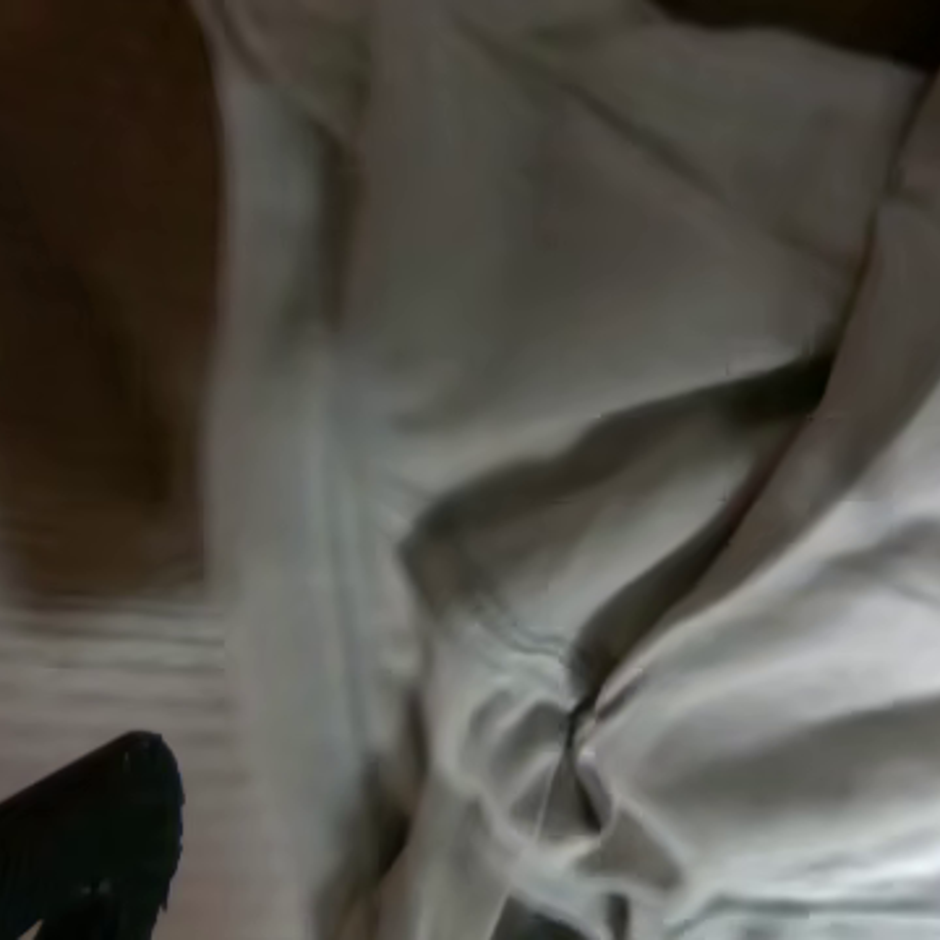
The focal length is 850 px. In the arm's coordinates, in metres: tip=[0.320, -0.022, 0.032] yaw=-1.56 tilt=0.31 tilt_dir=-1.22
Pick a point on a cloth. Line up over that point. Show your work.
Cloth: pixel (711, 586)
Going straight down, the gripper lands at: (511, 657)
Gap right in the picture ≈ 0.026 m
Gap up in the picture ≈ 0.011 m
Picture right, in the arm's axes = (cos(yaw), sin(yaw)) = (cos(-1.56), sin(-1.56)) = (0.011, -1.000)
Picture up, in the arm's axes = (-sin(yaw), cos(yaw)) = (1.000, 0.011)
Move = gap right × picture right + gap up × picture up = 0.026 × (0.011, -1.000) + 0.011 × (1.000, 0.011) = (0.011, -0.026) m
New position = tip + move = (0.320, -0.022) + (0.011, -0.026) = (0.331, -0.048) m
Length of the move = √(0.011² + (-0.026)²) = 0.028 m
Lined up before moving (within 0.02 m)? 0.028 ≥ 0.02, so no
